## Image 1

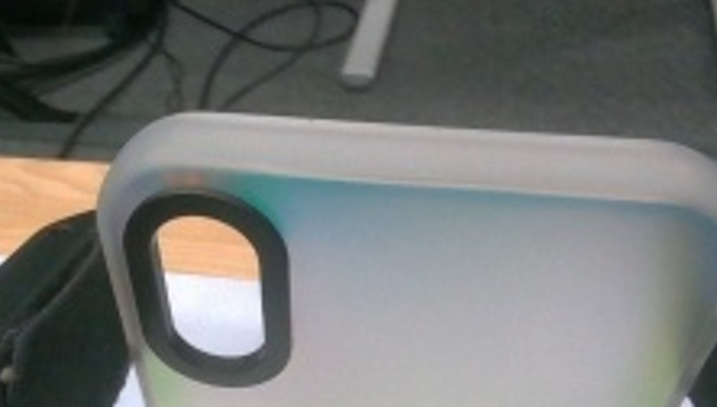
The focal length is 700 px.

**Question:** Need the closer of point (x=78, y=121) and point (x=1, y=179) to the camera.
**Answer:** Point (x=1, y=179)

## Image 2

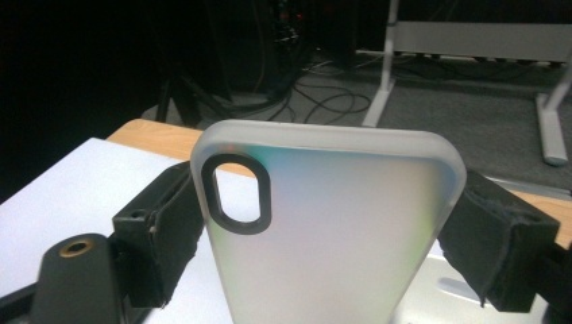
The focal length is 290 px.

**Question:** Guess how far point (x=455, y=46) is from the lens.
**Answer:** 1.381 m

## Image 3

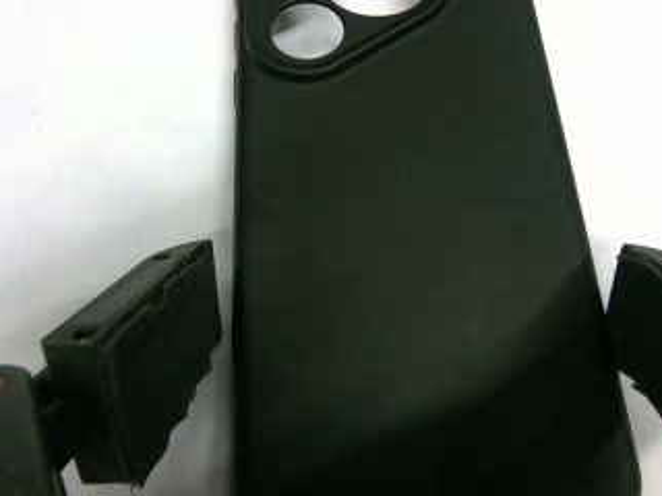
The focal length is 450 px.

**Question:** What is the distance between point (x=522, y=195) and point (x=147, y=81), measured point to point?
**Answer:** 0.097 m

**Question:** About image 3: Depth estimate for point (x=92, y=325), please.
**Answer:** 0.062 m

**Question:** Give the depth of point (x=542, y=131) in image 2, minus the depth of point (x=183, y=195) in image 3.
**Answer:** 1.153 m

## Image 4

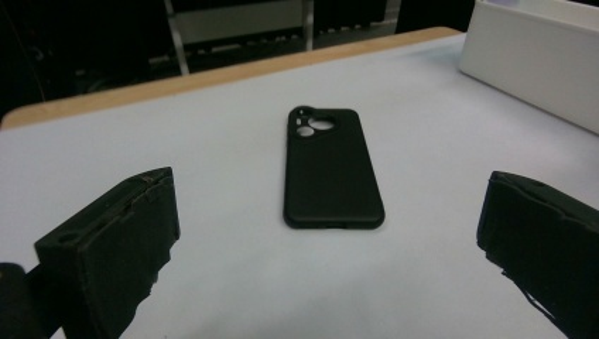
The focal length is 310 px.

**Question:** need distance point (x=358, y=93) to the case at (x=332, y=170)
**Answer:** 0.166 m

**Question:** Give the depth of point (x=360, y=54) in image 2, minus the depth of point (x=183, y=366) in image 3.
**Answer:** 1.959 m

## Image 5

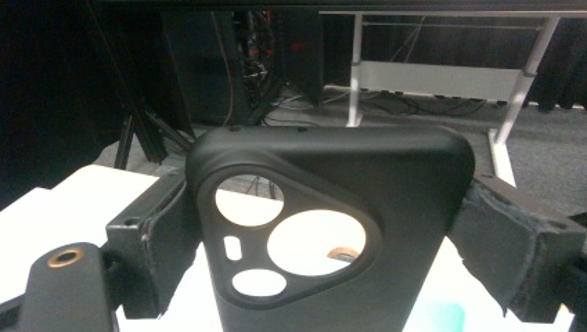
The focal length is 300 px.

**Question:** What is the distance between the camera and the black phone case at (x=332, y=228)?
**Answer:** 0.444 m

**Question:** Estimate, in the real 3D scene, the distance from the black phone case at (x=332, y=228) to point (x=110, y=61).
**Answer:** 1.301 m

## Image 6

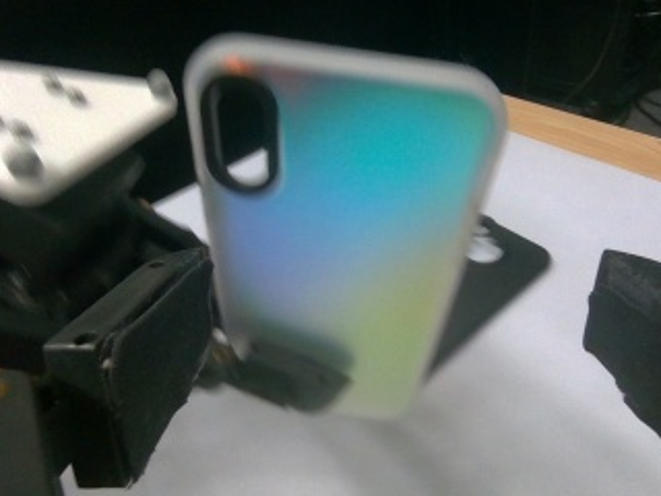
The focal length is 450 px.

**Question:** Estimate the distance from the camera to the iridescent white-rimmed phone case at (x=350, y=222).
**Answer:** 0.116 m

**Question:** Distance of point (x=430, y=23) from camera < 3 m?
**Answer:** Yes

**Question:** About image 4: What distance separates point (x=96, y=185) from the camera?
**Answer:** 0.266 m

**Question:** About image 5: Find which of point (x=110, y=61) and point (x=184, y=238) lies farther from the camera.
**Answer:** Point (x=110, y=61)

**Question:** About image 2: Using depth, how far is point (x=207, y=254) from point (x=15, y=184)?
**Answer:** 1.085 m

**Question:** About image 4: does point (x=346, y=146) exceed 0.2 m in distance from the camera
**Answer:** Yes

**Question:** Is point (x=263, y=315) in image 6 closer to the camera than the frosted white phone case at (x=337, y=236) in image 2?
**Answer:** No

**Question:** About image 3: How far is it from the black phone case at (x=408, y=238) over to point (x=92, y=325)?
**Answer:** 0.056 m

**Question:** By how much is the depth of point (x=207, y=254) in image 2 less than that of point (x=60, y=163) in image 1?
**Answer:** 0.121 m

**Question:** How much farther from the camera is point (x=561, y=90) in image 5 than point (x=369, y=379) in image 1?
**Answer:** 1.636 m

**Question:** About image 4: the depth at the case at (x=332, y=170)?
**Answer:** 0.270 m

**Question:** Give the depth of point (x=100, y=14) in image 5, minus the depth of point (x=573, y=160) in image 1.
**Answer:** 1.110 m

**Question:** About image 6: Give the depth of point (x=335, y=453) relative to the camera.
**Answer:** 0.260 m

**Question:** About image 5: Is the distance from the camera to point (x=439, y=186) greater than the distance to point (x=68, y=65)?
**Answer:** No

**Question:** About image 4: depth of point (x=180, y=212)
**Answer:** 0.244 m

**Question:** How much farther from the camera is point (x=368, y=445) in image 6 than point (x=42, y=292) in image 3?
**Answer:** 0.154 m

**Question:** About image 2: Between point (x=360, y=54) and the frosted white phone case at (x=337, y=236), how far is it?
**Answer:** 2.159 m

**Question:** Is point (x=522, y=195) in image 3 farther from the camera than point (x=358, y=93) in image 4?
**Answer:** No

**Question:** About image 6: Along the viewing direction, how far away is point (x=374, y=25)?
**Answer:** 1.373 m

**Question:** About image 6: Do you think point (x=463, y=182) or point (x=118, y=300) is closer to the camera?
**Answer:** Point (x=118, y=300)

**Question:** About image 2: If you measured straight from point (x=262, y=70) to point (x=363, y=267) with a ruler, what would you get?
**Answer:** 1.515 m

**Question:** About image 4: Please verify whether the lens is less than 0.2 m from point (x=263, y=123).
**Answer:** No

